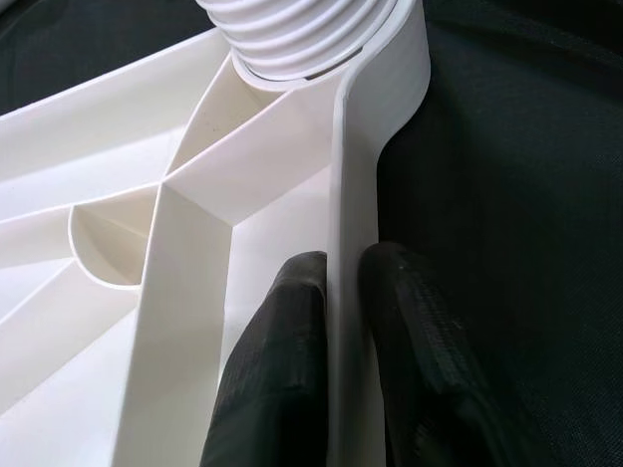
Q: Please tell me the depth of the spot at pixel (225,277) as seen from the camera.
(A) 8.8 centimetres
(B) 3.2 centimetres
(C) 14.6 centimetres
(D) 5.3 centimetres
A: (C) 14.6 centimetres
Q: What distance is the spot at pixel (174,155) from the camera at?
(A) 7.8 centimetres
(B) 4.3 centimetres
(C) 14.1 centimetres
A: (C) 14.1 centimetres
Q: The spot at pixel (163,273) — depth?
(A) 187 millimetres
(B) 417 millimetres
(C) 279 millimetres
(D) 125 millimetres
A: (D) 125 millimetres
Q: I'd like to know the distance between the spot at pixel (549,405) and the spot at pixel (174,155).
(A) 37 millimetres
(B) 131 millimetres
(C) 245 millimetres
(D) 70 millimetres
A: (B) 131 millimetres
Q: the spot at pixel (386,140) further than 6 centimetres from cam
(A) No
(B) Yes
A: (B) Yes
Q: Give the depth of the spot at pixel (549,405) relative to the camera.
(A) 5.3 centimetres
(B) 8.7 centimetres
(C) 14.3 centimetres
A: (B) 8.7 centimetres
